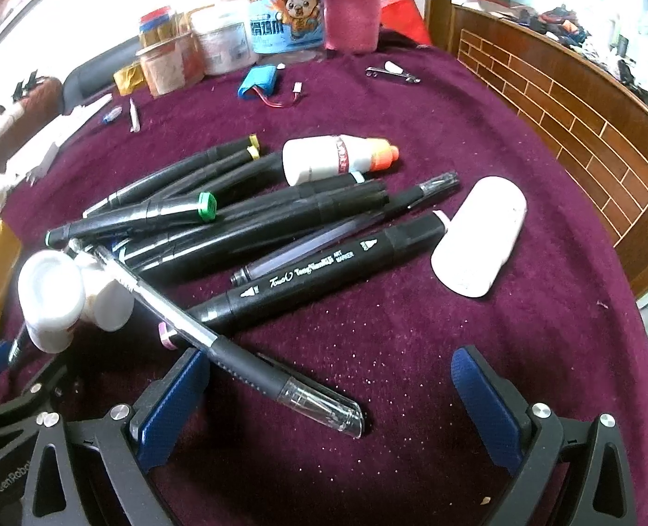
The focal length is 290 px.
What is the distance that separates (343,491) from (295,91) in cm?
29.4

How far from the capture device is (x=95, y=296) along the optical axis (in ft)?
0.328

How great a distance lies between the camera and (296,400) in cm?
9.2

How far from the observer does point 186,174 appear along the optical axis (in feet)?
0.556

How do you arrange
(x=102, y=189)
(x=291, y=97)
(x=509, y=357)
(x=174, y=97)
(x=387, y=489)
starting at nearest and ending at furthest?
1. (x=387, y=489)
2. (x=509, y=357)
3. (x=102, y=189)
4. (x=291, y=97)
5. (x=174, y=97)

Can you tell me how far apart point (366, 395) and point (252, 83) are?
0.932 feet

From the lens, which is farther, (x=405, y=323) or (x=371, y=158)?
(x=371, y=158)

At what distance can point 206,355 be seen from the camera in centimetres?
10.0

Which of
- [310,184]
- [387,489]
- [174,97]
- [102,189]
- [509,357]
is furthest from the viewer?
[174,97]

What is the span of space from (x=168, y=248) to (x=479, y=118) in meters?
0.259

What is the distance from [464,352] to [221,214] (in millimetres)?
127

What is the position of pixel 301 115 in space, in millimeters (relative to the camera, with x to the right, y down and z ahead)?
(-19, -126, 220)

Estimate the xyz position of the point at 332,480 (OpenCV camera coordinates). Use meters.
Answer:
(0.003, 0.081, 0.084)

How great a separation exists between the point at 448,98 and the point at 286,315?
10.03 inches

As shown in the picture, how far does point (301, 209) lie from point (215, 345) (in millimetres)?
74

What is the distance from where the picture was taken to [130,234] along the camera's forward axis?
13.5 cm

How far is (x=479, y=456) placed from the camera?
0.269 ft

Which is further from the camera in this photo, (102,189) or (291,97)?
(291,97)

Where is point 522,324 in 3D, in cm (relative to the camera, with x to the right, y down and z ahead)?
(9.6, 2.9, 11.1)

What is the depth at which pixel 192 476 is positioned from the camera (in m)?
0.083

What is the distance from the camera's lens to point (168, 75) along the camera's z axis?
0.896 feet

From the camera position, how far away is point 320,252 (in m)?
0.126
